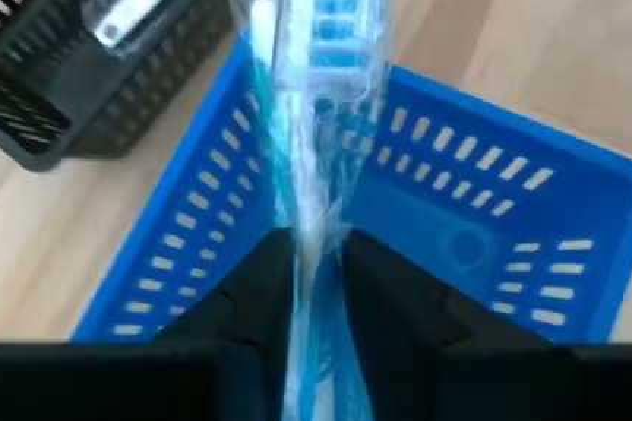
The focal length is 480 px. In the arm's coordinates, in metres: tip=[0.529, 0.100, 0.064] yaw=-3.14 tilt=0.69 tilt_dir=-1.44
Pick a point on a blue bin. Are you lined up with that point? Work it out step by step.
Blue bin: pixel (511, 205)
Spot straight below the gripper: (319, 253)
Offset right in the picture ≈ 0.058 m
Offset up in the picture ≈ 0.020 m
Picture right, in the arm's axes = (cos(yaw), sin(yaw)) = (cos(-3.14), sin(-3.14)) = (-1.000, -0.002)
Picture up, in the arm's axes = (-sin(yaw), cos(yaw)) = (0.002, -1.000)
Move = offset right × picture right + offset up × picture up = 0.058 × (-1.000, -0.002) + 0.020 × (0.002, -1.000) = (-0.058, -0.020) m
Goal = tip + move = (0.529, 0.100) + (-0.058, -0.020) = (0.471, 0.080) m
Length of the move = √((-0.058)² + (-0.020)²) = 0.061 m
Lined up (within 0.02 m)? 0.061 ≥ 0.02, so no
